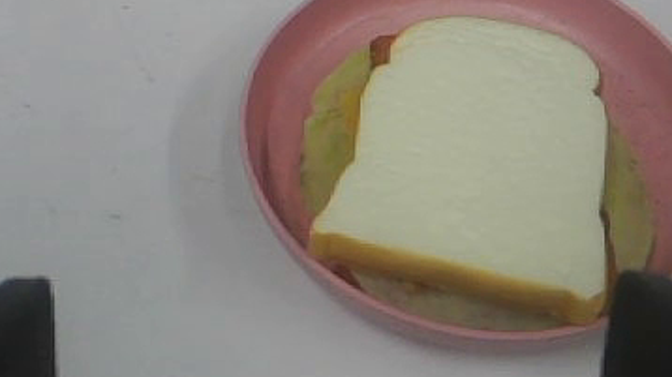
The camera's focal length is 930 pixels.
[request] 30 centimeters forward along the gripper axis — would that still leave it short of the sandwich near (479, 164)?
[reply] no
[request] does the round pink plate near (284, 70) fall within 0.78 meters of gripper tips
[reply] yes
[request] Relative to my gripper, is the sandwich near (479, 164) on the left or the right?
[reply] right
